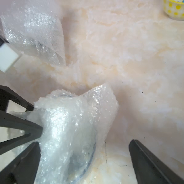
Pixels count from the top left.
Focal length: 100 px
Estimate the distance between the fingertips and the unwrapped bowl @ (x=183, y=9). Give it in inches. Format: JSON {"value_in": 12.1}
